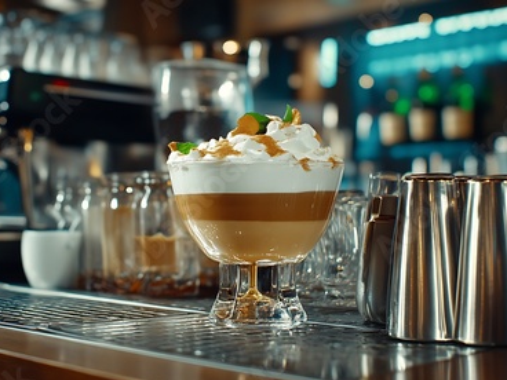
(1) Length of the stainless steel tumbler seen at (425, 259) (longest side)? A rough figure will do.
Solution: ~124 mm
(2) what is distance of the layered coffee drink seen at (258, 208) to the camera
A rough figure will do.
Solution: ~1080 mm
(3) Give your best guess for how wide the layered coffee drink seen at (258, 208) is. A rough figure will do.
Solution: ~119 mm
